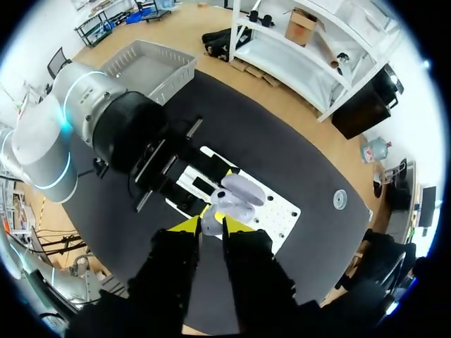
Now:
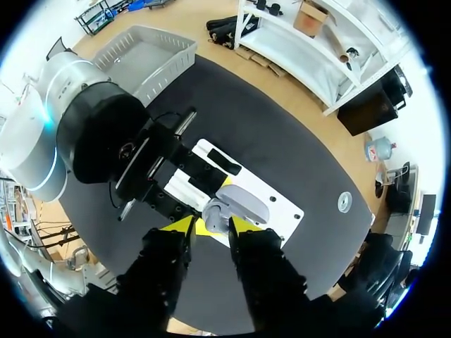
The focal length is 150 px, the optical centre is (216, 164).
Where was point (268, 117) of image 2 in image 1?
[263, 125]
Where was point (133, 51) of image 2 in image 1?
[136, 65]
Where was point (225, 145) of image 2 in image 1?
[225, 151]
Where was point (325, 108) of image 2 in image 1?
[319, 114]
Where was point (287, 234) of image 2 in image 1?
[286, 231]
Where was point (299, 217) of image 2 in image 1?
[297, 214]
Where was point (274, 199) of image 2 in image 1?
[271, 198]
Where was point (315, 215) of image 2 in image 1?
[312, 213]
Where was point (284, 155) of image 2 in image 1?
[278, 158]
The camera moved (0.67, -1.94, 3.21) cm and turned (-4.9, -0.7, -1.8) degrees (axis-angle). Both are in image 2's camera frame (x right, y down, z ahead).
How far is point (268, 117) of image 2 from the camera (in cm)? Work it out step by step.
Same point in image 1: (263, 125)
Lens distortion: small
With the camera's turn undone = (263, 125) rotated by (4.9, 0.7, 1.8) degrees = (268, 112)
Disparity in y = 112 - 117 = -5 px, too small to triangulate
Estimated depth ≈ 33.1 cm
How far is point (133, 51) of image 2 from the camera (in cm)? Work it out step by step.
Same point in image 1: (136, 65)
Lens distortion: too large to triangulate
Estimated depth ≈ 35.8 cm
